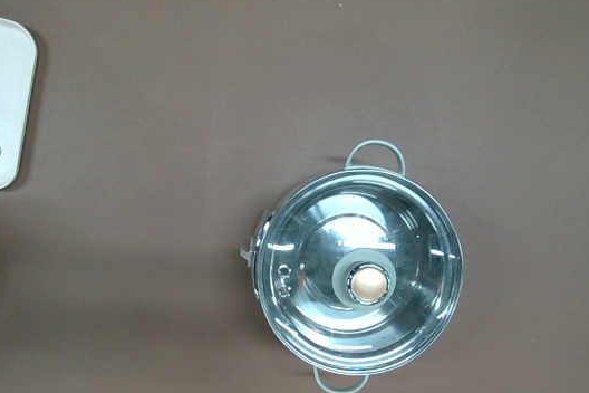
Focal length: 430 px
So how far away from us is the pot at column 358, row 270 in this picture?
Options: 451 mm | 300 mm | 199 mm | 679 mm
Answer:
451 mm
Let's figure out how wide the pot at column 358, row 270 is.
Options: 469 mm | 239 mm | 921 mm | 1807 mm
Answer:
239 mm
